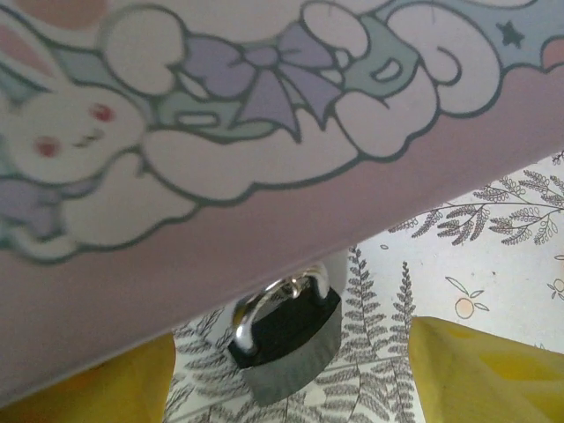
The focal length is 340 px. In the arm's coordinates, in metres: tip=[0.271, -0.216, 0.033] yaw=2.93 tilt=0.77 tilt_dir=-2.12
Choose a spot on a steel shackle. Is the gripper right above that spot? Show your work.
Steel shackle: at (242, 331)
Going straight down, the gripper lands at: (280, 334)
Gap right in the image ≈ -0.013 m
Gap up in the image ≈ 0.001 m
Image right, in the arm's axes = (cos(yaw), sin(yaw)) = (cos(2.93), sin(2.93)) = (-0.978, 0.210)
Image up, in the arm's axes = (-sin(yaw), cos(yaw)) = (-0.210, -0.978)
Move = gap right * image right + gap up * image up = -0.013 * (-0.978, 0.210) + 0.001 * (-0.210, -0.978) = (0.013, -0.004) m
Target = tip + move = (0.271, -0.216) + (0.013, -0.004) = (0.284, -0.220) m
Length of the move = sqrt(0.013^2 + (-0.004)^2) = 0.014 m
Lined up (within 0.02 m)? 0.014 < 0.02, so yes
